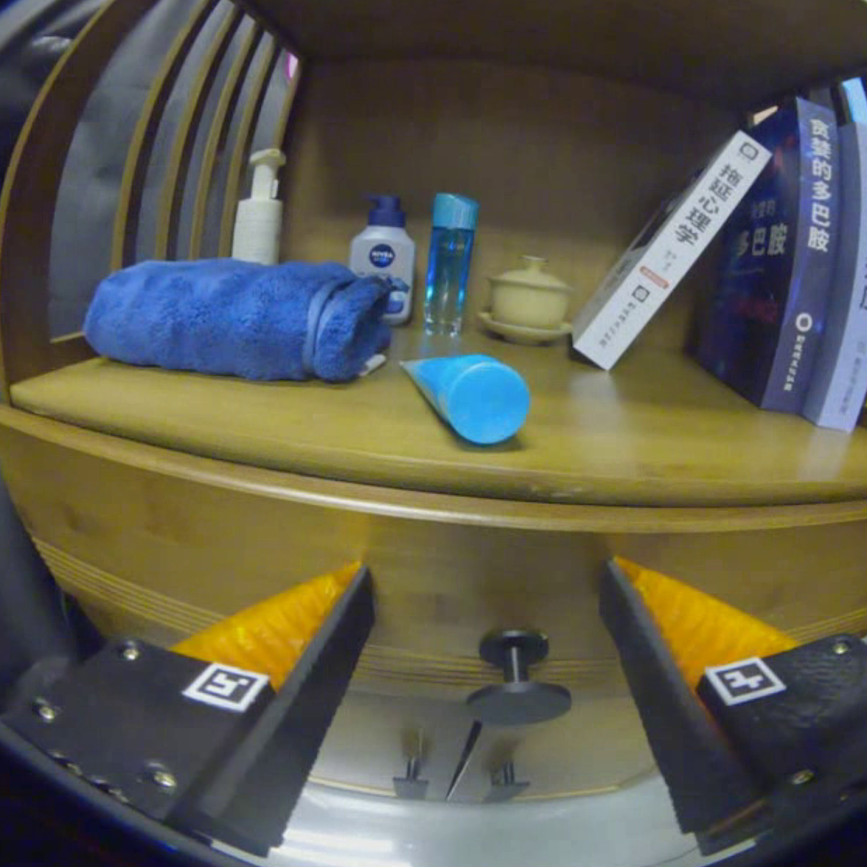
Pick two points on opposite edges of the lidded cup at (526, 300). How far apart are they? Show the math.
Actual span: about 6.8 cm
Edge pixels: (488, 300), (568, 300)
Apparent span = 568 - 488 = 80 px
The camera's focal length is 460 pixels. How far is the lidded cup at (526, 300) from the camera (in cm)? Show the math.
Depth = focal length * actual span / apparent span = 460 * 6.8 / 80 = 39.1 cm
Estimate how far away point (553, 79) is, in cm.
38.4
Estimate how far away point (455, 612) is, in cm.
14.3
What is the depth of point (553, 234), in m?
0.449
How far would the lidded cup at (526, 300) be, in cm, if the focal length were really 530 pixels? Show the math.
Depth = focal length * actual span / apparent span = 530 * 6.8 / 80 = 45.0 cm
